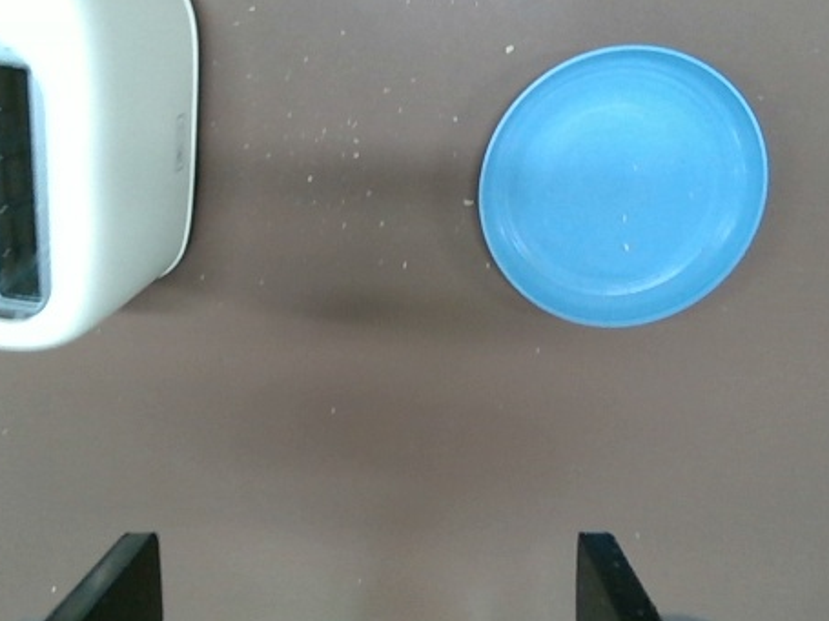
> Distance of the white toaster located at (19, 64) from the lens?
That's 0.35 metres.
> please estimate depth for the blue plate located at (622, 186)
Roughly 0.51 metres.
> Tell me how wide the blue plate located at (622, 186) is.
Around 0.20 metres, I'd say.
